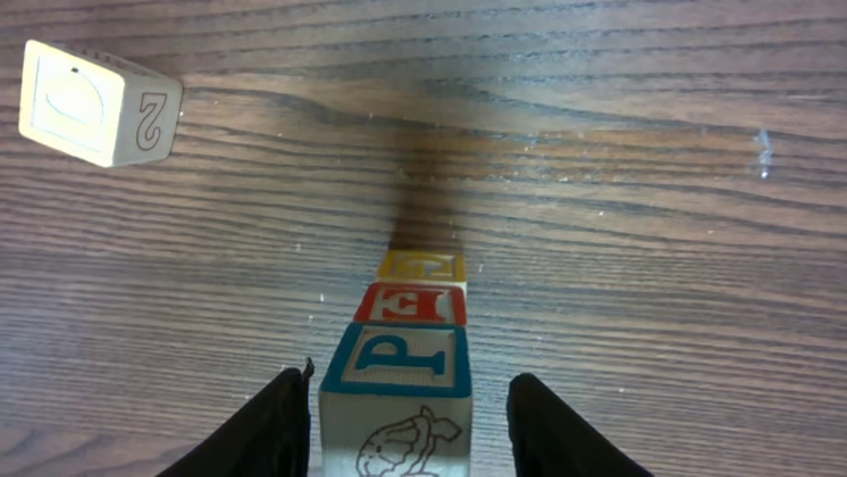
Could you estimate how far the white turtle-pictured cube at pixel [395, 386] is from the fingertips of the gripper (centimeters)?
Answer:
1.4 cm
